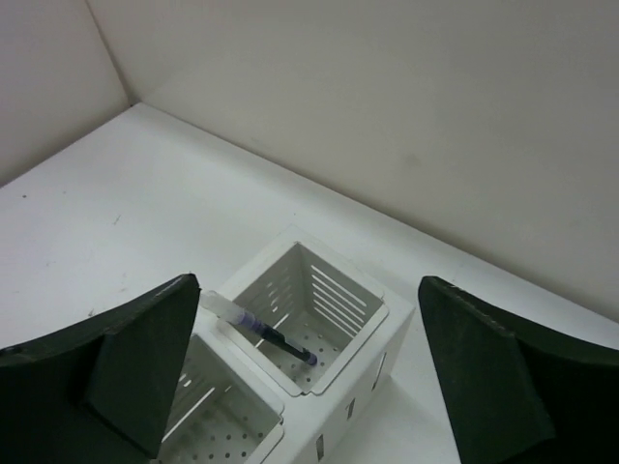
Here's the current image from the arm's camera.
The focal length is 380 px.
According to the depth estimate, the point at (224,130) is 54.8 cm from the camera.
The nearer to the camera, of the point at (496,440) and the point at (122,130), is the point at (496,440).
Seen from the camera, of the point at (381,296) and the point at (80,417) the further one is the point at (381,296).
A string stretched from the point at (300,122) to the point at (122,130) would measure 32.4 cm.
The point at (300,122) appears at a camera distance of 44.0 cm.
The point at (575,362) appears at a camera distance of 6.3 cm.
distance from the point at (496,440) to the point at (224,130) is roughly 52.5 cm
